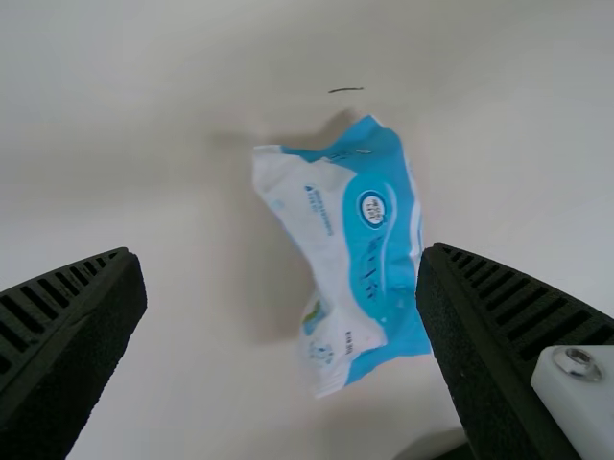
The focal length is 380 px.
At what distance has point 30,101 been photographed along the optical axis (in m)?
0.207

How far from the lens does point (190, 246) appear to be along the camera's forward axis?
8.85 inches

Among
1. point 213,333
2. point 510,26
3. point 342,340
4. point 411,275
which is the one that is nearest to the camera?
point 342,340

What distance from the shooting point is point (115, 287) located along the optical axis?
0.098 metres

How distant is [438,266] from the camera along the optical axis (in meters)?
0.104

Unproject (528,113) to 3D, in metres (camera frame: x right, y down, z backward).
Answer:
(0.159, -0.079, -0.266)

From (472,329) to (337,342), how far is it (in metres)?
0.105

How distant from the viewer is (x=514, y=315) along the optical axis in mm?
84

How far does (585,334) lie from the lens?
0.240 ft

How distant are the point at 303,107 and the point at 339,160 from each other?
0.213 feet

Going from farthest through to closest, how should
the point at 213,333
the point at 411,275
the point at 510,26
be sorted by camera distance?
the point at 510,26
the point at 213,333
the point at 411,275

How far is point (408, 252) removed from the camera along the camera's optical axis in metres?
0.207

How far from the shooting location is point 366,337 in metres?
0.184

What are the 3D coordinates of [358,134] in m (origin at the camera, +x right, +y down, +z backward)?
(0.030, -0.052, -0.216)

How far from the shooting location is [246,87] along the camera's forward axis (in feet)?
0.752

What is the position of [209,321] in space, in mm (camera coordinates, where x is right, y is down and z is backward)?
(-59, 59, -228)

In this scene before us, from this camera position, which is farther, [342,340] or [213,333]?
[213,333]

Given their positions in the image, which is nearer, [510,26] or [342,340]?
[342,340]

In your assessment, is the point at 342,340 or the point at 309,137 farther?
the point at 309,137

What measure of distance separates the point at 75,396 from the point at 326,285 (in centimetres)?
11.2

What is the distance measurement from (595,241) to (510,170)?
91 millimetres

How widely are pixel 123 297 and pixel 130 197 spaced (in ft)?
0.432

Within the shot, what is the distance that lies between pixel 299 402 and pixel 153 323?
10.5cm
